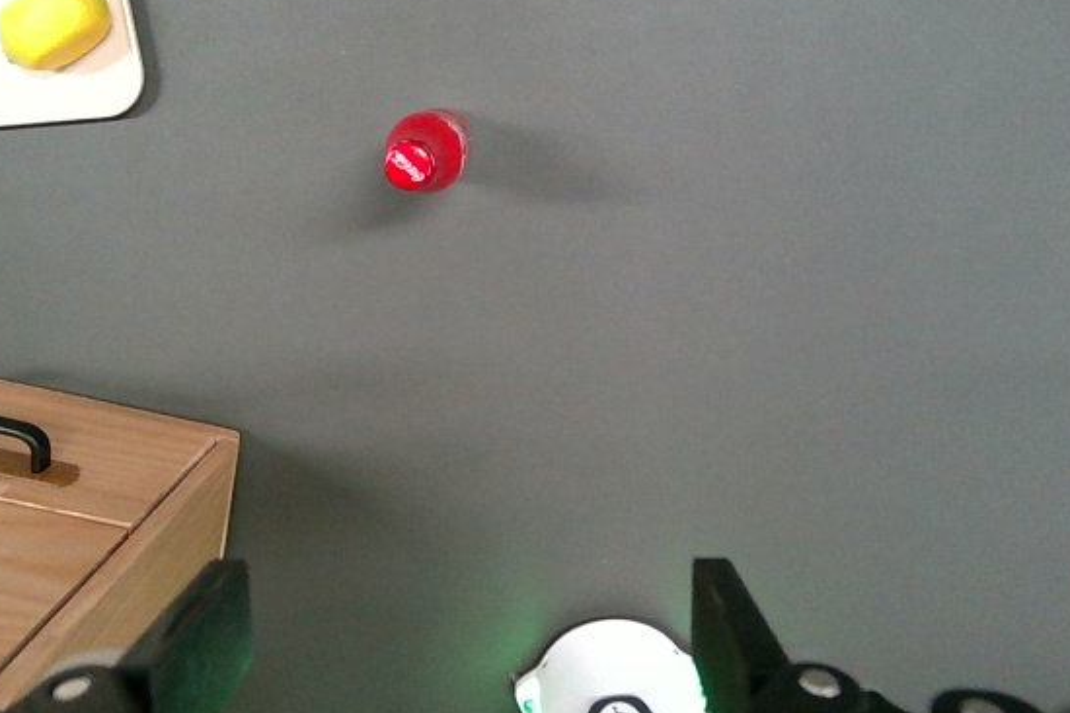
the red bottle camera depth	16.4 inches
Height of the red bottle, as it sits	6.9 inches
